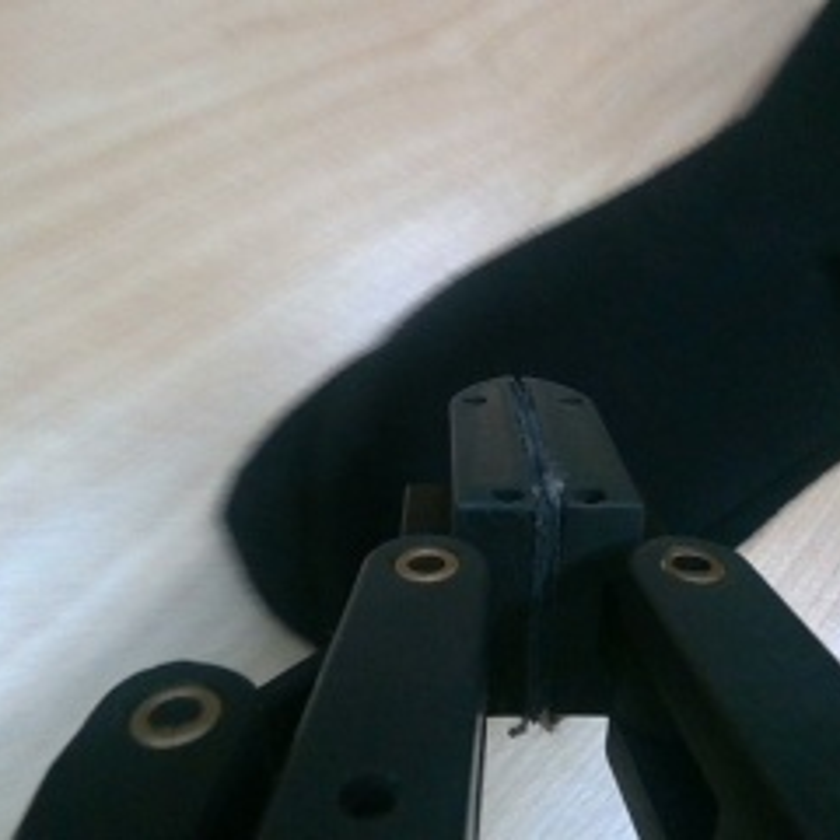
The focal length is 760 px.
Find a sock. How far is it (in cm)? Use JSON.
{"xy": [757, 295], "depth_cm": 19.1}
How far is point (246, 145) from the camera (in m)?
0.192
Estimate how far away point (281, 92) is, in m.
0.202
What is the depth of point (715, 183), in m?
0.209
